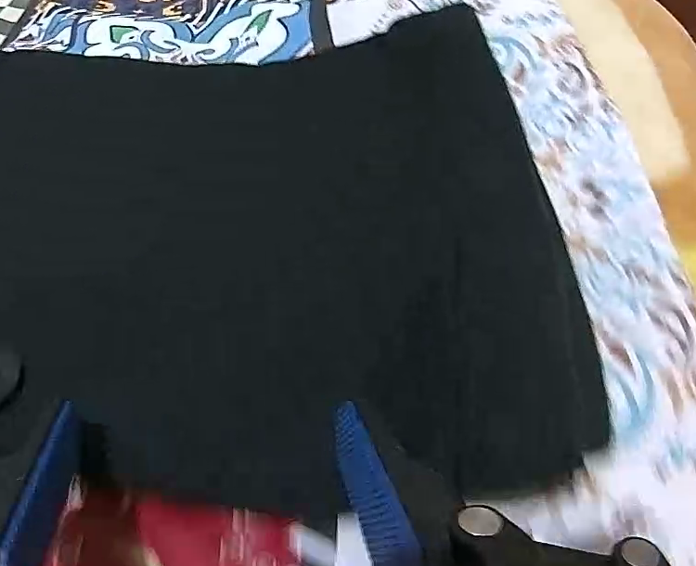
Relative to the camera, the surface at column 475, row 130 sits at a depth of 174 millimetres.
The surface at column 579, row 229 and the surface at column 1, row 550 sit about 157 millimetres from each other.
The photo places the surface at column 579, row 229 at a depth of 157 millimetres.
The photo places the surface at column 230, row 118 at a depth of 188 millimetres.
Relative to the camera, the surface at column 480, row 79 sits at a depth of 186 millimetres.
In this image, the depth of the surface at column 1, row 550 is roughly 62 millimetres.
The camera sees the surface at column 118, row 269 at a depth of 140 millimetres.
